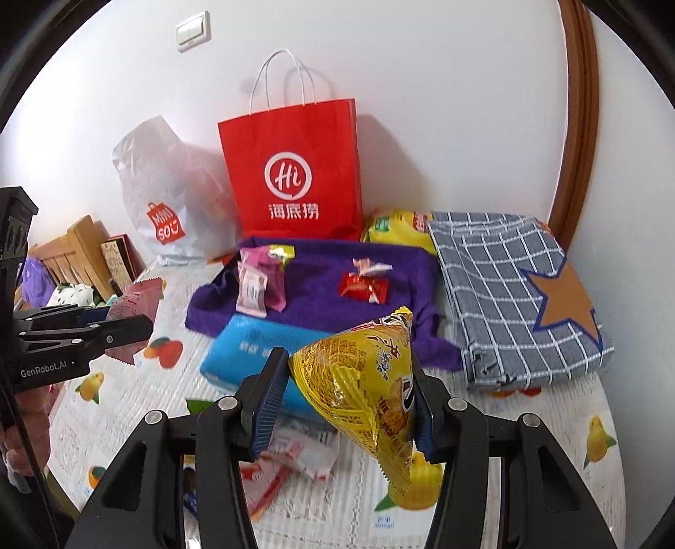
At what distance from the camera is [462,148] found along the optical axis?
1.353 feet

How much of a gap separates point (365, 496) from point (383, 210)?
47.1 cm

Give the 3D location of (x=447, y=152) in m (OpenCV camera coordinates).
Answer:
(0.203, -0.261, 0.424)

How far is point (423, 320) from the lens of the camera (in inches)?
11.72

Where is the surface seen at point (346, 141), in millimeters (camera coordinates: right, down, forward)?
(5, -212, 336)

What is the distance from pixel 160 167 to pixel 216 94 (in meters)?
0.200

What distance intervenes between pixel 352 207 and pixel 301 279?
14.5 centimetres

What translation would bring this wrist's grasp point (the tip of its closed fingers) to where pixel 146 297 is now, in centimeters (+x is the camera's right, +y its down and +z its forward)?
(-14.5, -2.9, 2.2)

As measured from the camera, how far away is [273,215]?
0.448 metres

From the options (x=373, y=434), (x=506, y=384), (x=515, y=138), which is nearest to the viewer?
(x=373, y=434)

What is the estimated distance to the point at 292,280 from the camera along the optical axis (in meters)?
0.423

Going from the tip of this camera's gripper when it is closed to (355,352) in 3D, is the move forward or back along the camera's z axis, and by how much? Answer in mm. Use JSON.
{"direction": "back", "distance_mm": 44}

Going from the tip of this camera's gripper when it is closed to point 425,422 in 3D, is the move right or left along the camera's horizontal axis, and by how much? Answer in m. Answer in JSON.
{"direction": "right", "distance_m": 0.027}

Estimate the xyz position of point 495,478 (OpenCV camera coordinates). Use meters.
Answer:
(0.151, 0.187, 0.170)

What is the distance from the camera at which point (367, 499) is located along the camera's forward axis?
0.579 ft

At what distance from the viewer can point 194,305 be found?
34.2 cm

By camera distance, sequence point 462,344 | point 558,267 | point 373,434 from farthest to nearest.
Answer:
1. point 558,267
2. point 462,344
3. point 373,434

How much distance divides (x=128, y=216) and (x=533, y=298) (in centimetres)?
106.7

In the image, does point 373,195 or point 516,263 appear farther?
point 373,195

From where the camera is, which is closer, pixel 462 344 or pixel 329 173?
pixel 462 344

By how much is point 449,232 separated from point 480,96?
0.920ft

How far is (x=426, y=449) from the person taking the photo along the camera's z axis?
2.72 inches

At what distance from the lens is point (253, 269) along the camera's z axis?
347 millimetres

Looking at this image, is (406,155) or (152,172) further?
(406,155)

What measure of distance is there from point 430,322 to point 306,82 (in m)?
0.457

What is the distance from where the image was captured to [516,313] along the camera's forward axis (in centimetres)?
30.2

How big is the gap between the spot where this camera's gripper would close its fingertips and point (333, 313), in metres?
0.231
